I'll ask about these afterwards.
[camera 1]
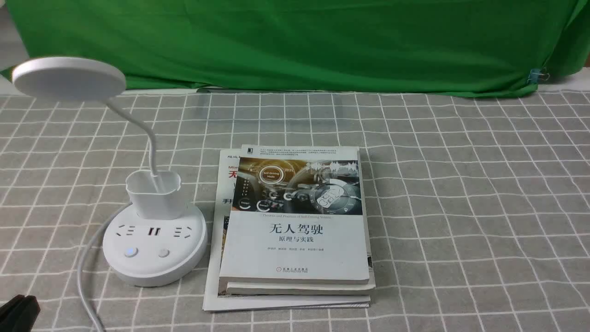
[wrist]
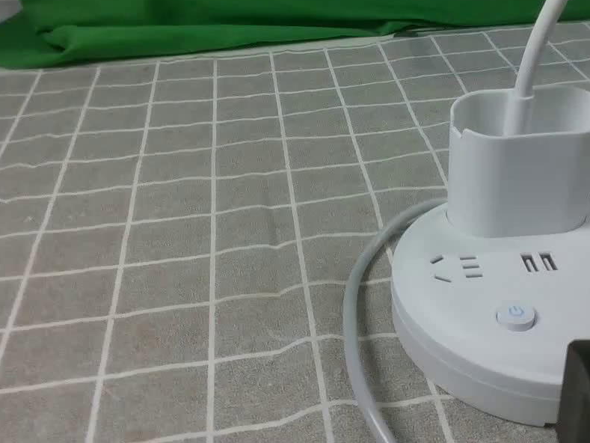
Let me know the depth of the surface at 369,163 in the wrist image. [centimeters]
42.9 cm

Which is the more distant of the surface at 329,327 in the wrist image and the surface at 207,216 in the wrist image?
the surface at 207,216 in the wrist image

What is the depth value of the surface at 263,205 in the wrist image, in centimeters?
40.1 cm

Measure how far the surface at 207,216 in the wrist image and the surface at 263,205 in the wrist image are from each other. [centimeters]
3.3 cm

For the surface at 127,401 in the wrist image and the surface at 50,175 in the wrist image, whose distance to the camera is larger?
the surface at 50,175 in the wrist image

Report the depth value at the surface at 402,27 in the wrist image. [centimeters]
59.9 cm

